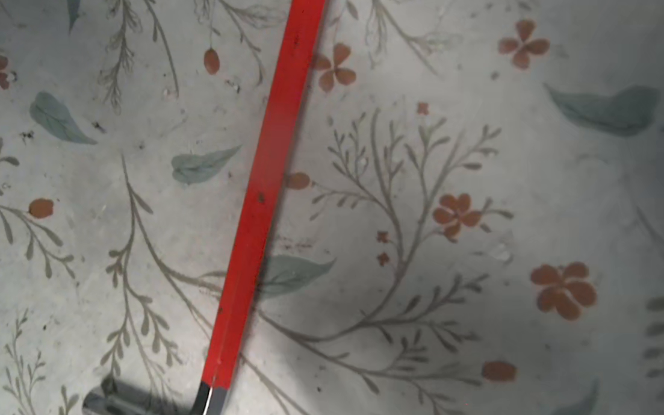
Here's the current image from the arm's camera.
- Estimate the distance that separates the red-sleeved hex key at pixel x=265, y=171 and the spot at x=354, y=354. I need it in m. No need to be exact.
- Best guess: 0.06 m.
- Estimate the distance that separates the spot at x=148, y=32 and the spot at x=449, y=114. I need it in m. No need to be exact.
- Best guess: 0.11 m.
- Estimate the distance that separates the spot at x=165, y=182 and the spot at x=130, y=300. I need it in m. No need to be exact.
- Best guess: 0.04 m.
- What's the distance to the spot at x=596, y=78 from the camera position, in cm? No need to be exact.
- Maybe 14 cm.
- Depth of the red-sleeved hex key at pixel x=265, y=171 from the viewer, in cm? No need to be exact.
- It's about 13 cm away.
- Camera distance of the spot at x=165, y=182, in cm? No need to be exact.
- 14 cm from the camera.
